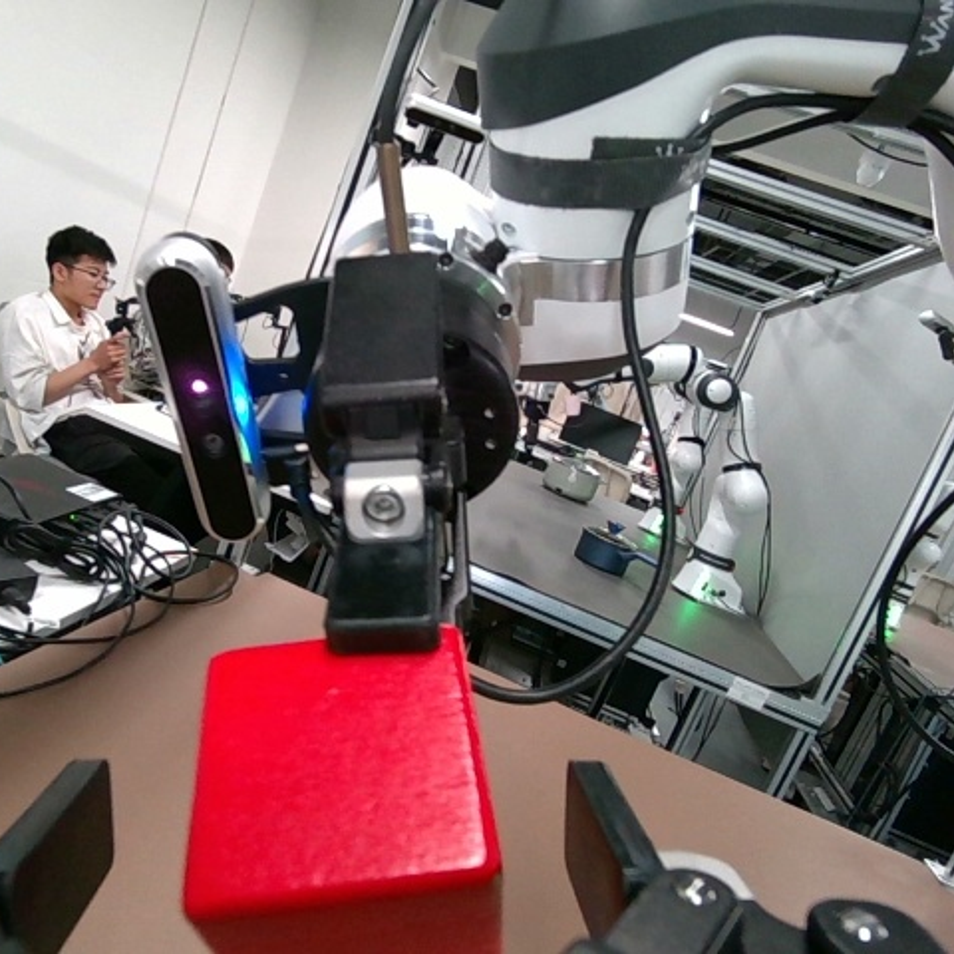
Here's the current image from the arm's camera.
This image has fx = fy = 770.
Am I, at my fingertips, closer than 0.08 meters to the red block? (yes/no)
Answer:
Yes.
